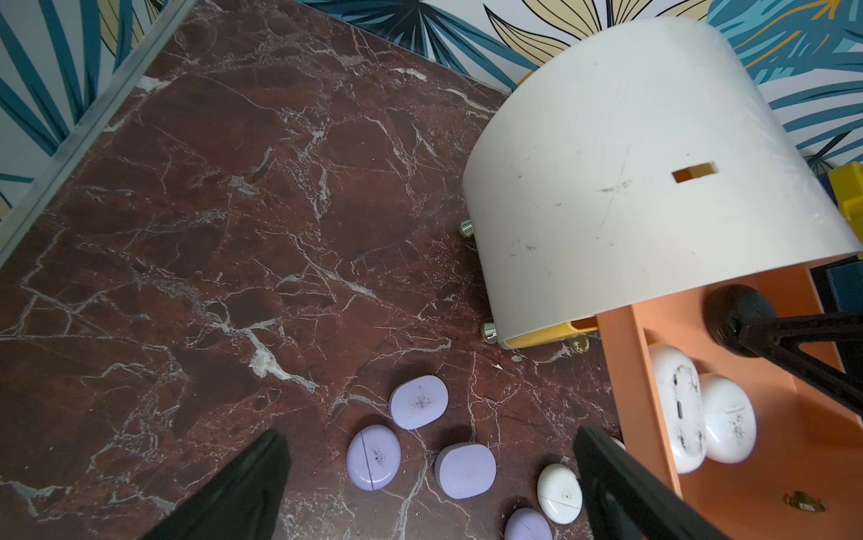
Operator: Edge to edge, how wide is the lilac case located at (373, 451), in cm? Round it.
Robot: 5 centimeters
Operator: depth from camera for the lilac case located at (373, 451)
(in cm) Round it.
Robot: Depth: 28 centimeters.
